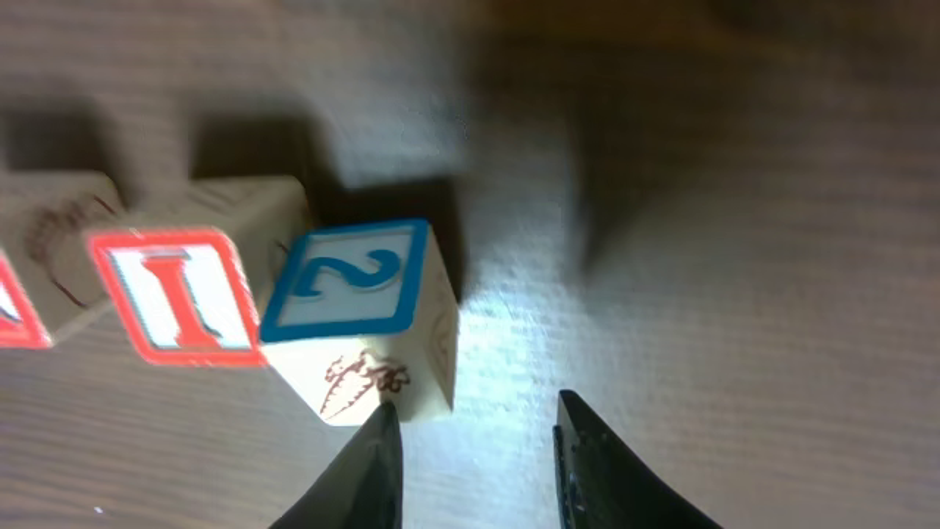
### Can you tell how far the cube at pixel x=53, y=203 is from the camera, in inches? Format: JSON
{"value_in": 3.9}

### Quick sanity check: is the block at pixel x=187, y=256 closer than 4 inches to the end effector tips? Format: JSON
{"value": true}

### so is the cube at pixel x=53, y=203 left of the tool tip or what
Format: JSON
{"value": true}

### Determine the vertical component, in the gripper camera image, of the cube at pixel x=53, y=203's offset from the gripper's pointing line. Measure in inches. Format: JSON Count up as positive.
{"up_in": 1.6}

